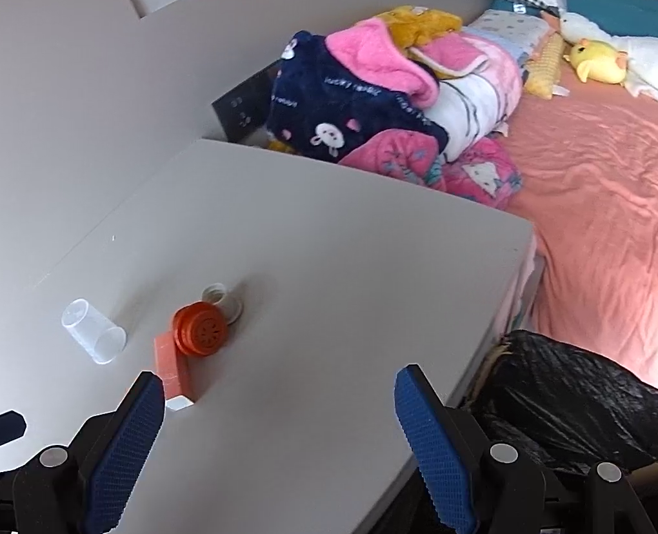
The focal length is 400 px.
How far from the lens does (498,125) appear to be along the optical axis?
2.683 feet

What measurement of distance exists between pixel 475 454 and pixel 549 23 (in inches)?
64.52

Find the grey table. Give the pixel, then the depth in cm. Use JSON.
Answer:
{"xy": [280, 422], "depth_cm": 25.7}

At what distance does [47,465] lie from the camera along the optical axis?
0.06 metres

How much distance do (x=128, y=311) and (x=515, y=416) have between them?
1.486ft

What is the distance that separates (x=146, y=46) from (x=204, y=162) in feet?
0.64

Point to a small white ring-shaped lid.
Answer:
[220,294]

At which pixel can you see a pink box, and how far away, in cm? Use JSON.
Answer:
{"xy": [171, 367], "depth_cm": 28.3}

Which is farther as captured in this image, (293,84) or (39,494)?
(293,84)

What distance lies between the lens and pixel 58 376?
324 mm

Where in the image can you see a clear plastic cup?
[94, 329]

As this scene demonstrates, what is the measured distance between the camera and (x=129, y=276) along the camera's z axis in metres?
0.40

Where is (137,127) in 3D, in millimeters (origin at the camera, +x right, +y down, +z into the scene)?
(-265, -201, 488)

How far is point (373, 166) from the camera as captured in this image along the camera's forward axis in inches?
19.01

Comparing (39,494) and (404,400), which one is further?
(404,400)

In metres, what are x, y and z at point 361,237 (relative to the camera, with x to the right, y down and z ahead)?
(0.029, -0.026, 0.354)

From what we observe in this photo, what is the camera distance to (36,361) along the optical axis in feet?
1.13

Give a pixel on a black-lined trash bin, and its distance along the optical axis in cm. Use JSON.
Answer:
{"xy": [602, 422], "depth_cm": 31.3}

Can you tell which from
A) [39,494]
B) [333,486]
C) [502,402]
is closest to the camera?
[39,494]

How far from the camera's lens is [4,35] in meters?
0.28

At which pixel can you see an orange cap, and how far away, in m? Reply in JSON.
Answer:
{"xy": [202, 329], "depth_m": 0.286}

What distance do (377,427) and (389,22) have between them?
68.2 cm

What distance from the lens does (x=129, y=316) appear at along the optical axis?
0.36 meters
